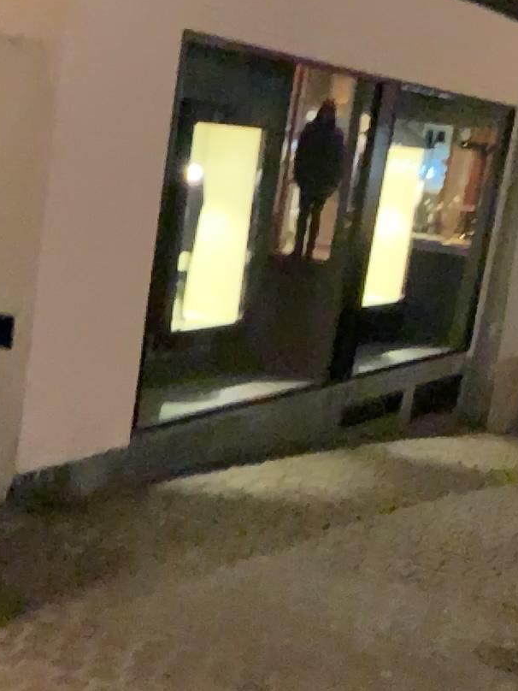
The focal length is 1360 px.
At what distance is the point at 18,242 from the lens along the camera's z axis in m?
4.86

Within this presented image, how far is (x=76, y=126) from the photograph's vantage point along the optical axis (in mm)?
4938

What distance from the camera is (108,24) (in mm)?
4997

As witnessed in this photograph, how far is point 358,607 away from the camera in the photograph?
4.65m
